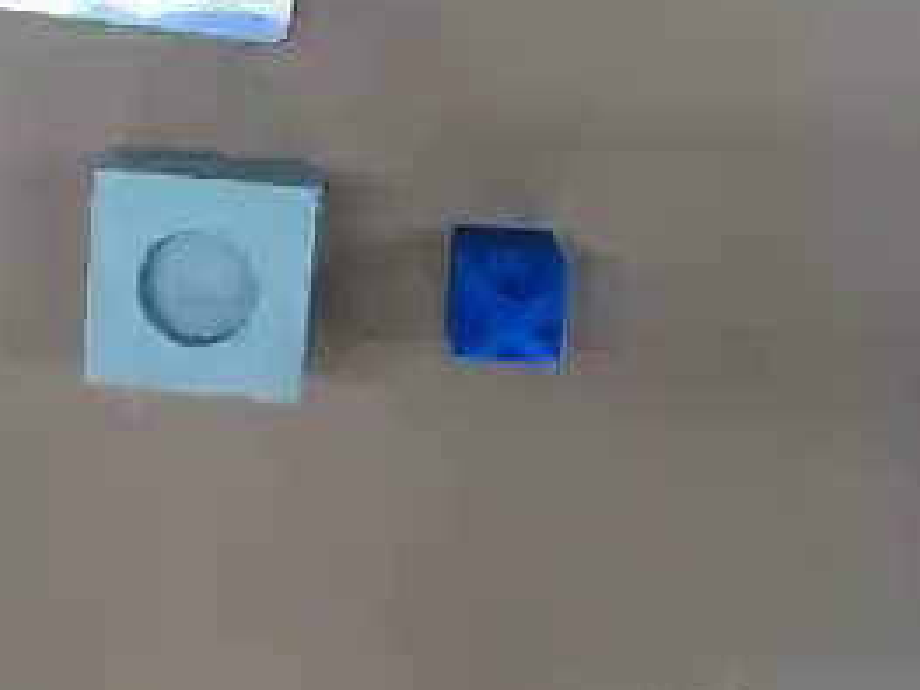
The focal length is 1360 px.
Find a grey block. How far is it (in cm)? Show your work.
Position in the image: (204, 274)
Edges: (87, 267), (310, 283)
Size in pixels = sqrt((310 - 87)^2 + (283 - 267)^2) = 224 px
Actual size ≈ 9.1 cm
Depth = focal length * actual size / size in pixels = 1360 * 9.1 / 224 = 55.2 cm
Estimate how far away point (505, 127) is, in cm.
61.4
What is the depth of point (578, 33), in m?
0.604
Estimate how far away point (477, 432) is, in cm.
64.5
